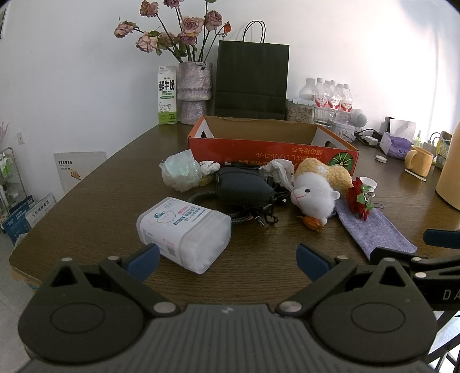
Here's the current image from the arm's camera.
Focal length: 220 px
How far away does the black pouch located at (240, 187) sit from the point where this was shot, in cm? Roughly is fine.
Looks like 26 cm.
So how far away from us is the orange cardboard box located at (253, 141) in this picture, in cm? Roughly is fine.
The orange cardboard box located at (253, 141) sits about 36 cm away.
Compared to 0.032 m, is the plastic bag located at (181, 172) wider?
yes
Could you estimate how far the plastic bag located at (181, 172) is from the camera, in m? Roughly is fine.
Estimated at 0.30 m.
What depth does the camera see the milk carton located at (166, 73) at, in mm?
The camera is 693 mm from the milk carton located at (166, 73).
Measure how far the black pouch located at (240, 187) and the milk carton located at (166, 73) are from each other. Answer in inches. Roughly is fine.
About 26 in apart.
